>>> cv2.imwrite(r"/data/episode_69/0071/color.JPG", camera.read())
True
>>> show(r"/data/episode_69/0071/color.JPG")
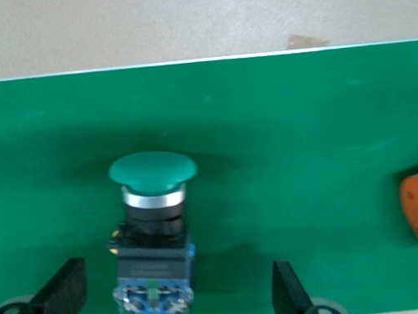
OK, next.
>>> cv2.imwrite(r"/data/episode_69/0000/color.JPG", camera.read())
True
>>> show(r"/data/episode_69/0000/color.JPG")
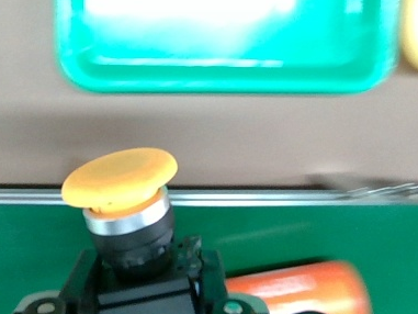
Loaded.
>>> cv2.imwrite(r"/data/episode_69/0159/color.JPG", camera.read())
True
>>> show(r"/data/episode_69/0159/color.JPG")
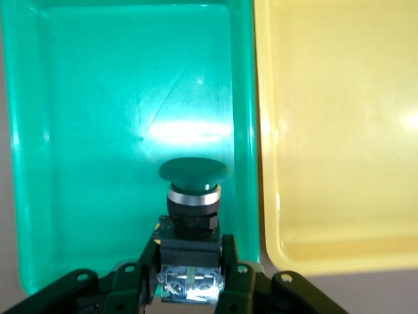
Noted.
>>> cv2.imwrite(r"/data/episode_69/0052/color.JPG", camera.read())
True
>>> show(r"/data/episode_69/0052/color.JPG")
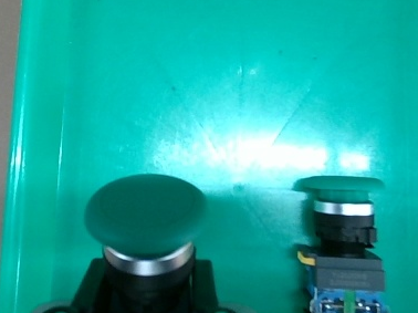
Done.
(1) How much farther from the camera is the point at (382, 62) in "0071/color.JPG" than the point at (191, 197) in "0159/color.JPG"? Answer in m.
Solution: 0.026 m.
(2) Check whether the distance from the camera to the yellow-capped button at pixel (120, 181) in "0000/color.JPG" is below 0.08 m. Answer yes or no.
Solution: No.
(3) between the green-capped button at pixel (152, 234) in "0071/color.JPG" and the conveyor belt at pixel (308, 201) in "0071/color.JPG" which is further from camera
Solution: The conveyor belt.
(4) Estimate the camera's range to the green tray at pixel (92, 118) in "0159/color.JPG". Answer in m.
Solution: Approximately 0.280 m.
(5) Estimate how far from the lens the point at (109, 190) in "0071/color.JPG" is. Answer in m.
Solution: Approximately 0.162 m.
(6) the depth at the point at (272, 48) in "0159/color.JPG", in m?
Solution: Approximately 0.283 m.
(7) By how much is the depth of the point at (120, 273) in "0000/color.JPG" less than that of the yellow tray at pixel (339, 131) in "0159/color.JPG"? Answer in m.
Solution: 0.146 m.
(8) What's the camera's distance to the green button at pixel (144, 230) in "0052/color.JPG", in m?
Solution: Approximately 0.124 m.
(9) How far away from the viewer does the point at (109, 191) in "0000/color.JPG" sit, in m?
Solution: Approximately 0.136 m.
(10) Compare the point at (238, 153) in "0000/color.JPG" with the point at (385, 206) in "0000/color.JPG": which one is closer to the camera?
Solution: The point at (385, 206) in "0000/color.JPG".
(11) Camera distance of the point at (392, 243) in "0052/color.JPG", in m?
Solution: Approximately 0.240 m.
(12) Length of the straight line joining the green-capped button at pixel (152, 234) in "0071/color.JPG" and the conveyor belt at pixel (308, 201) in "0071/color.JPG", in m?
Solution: Approximately 0.082 m.
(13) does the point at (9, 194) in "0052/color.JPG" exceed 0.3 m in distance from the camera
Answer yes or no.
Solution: No.
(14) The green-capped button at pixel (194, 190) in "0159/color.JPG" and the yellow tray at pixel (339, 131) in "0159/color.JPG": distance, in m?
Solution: Approximately 0.229 m.
